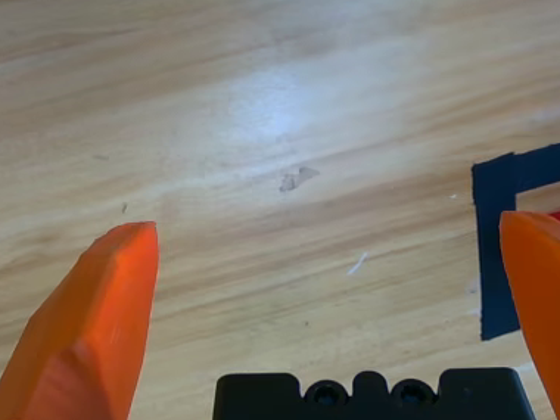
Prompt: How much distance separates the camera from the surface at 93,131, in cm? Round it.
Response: 22 cm

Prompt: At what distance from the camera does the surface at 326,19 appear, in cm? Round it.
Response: 22 cm

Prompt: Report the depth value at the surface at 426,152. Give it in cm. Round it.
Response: 25 cm

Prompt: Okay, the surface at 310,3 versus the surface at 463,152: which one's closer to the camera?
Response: The surface at 310,3

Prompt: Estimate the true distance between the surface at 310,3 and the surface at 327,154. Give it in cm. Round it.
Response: 6 cm

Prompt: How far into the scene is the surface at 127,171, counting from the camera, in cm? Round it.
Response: 23 cm

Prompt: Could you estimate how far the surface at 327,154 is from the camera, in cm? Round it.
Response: 24 cm

